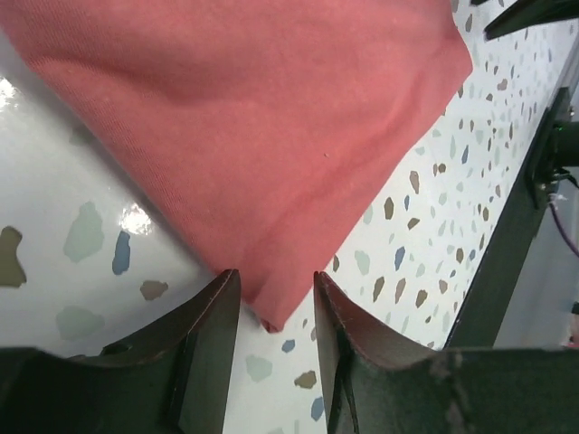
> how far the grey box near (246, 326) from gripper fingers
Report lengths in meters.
Can't see any grey box.
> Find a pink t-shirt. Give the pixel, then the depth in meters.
(270, 135), 0.165 m
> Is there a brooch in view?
No.
